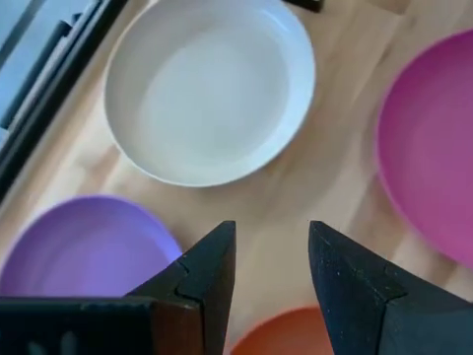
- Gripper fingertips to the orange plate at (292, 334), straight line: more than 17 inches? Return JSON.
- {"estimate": false}
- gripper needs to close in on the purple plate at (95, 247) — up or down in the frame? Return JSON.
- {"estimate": "down"}
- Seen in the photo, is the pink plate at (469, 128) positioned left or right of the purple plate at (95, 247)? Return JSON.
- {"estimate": "right"}
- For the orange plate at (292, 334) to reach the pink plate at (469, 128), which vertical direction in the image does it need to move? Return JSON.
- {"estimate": "up"}
